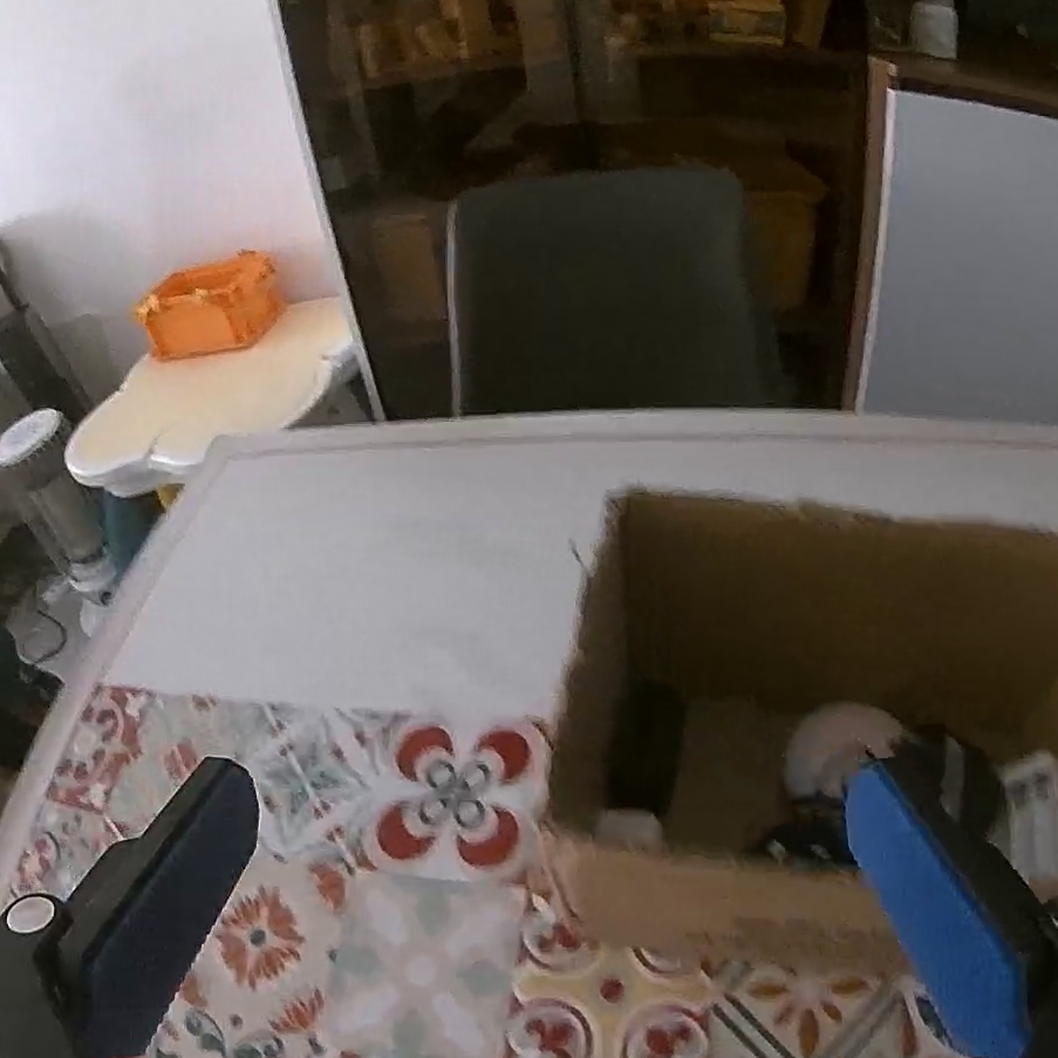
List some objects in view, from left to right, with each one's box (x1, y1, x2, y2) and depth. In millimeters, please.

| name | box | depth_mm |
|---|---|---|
| white side table | [67, 298, 355, 497] | 1224 |
| orange plastic basket | [134, 251, 285, 360] | 1303 |
| cardboard box | [351, 22, 389, 80] | 873 |
| cardboard box | [369, 202, 446, 322] | 1119 |
| dark gray chair | [448, 168, 781, 416] | 823 |
| cardboard box | [708, 1, 786, 46] | 834 |

